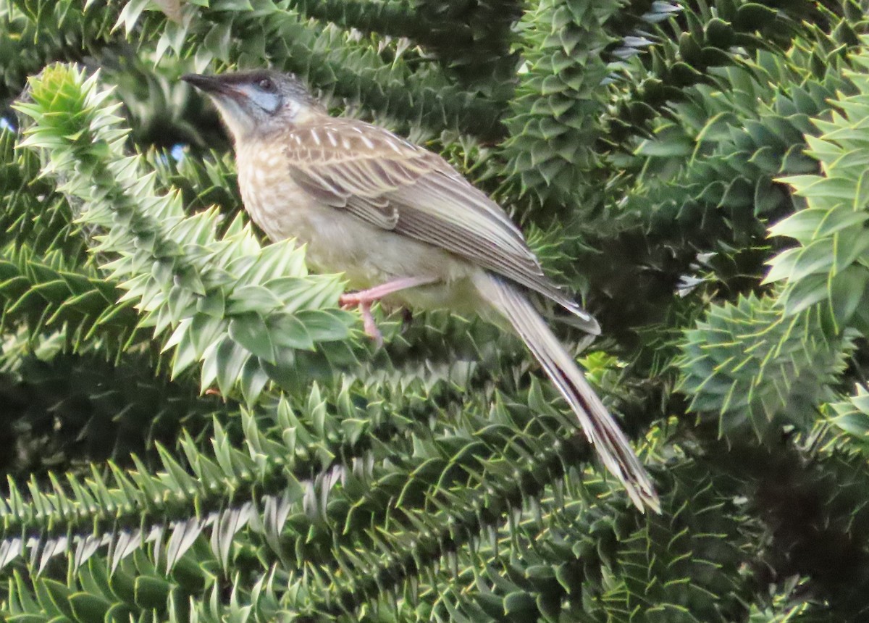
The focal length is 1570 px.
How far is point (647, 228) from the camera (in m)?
0.95
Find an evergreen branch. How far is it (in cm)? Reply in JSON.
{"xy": [182, 251], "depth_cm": 79.7}
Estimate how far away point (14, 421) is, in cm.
99.4
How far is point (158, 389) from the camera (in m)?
0.98
